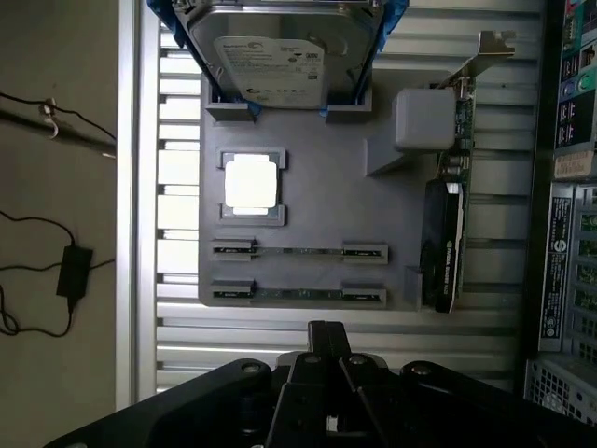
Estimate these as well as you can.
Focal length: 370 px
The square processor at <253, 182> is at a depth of 0.30 metres.
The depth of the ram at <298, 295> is 0.32 metres.
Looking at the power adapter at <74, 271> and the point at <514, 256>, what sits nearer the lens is the point at <514, 256>.
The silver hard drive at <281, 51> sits 0.21 metres from the camera.
